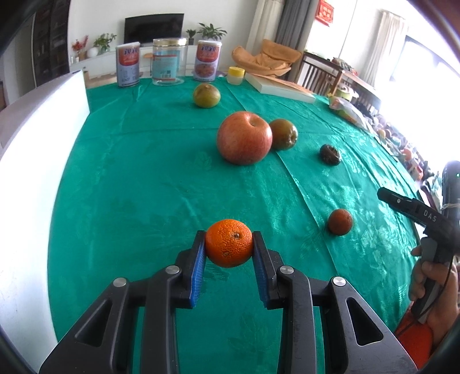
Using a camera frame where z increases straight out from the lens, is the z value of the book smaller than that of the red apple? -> no
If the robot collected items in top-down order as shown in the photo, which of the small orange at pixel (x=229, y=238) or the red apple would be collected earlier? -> the red apple
